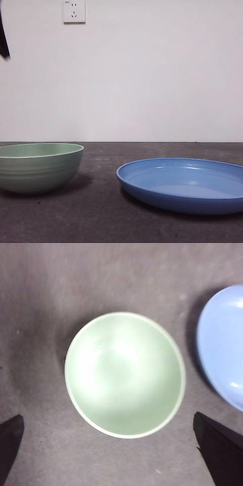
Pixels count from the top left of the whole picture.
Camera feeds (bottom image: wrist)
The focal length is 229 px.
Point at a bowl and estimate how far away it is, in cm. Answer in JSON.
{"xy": [125, 375], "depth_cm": 30.1}
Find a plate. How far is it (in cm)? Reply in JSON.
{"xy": [239, 349], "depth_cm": 35.4}
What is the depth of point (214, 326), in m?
0.348
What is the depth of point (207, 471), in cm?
31.0
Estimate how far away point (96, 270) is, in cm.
32.4
